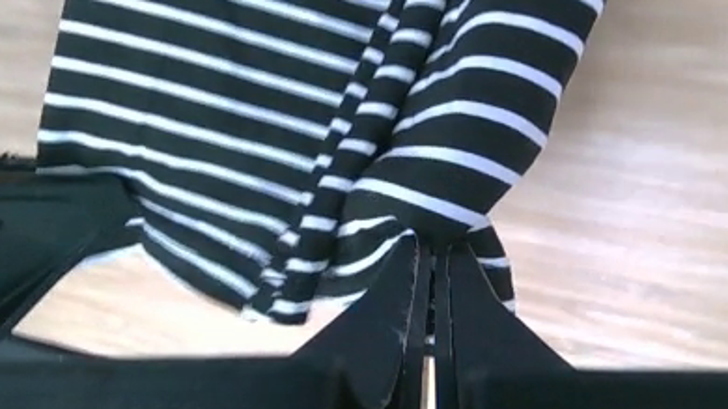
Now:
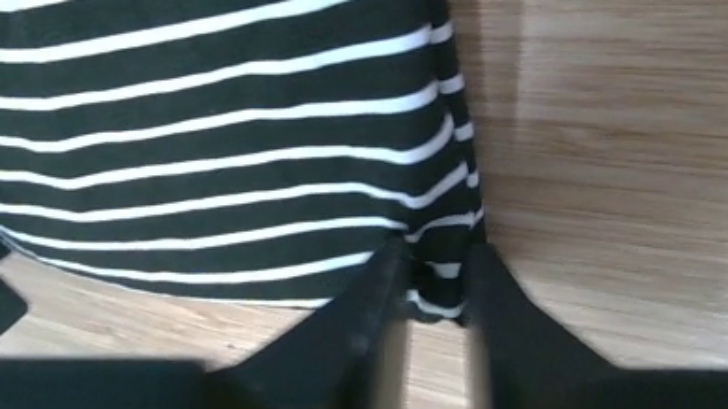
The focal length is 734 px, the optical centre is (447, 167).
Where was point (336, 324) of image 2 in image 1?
on the gripper
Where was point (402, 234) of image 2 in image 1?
moved
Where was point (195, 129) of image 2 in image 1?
out of view
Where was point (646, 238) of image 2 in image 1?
out of view
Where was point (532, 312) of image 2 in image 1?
on the gripper
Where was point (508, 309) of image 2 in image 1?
on the gripper
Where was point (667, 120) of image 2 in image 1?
out of view
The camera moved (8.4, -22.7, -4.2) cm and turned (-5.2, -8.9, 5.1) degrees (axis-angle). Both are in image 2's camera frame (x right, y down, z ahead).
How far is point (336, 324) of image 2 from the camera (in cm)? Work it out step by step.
Same point in image 1: it moves with the camera, so can't triangulate
Estimated depth ≈ 9.6 cm
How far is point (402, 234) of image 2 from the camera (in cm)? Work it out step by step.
Same point in image 1: it moved, so can't triangulate
Estimated depth ≈ 14.2 cm
